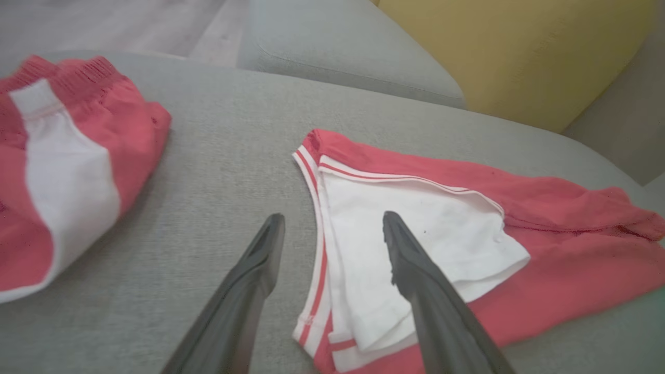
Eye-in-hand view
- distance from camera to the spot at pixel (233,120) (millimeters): 238
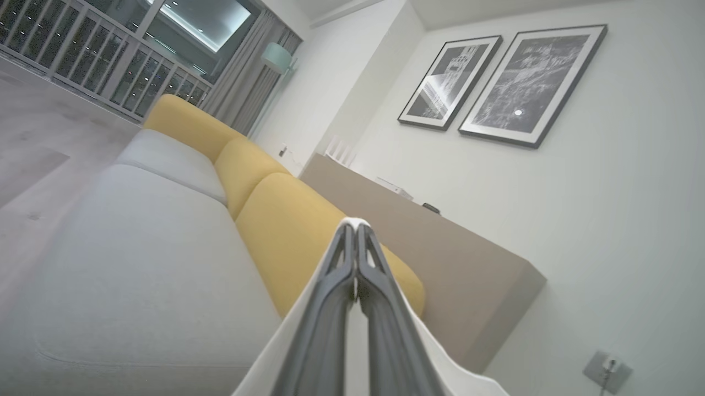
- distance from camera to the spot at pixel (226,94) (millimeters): 3246
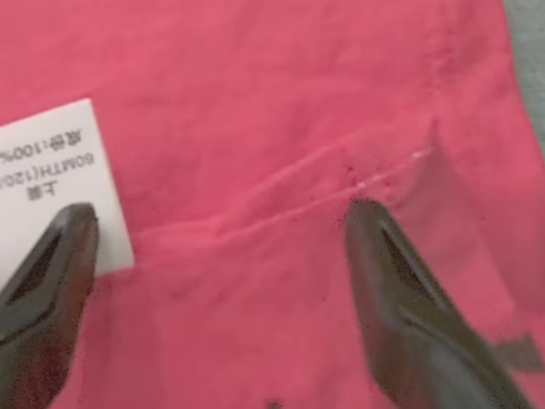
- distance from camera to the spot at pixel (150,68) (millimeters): 131
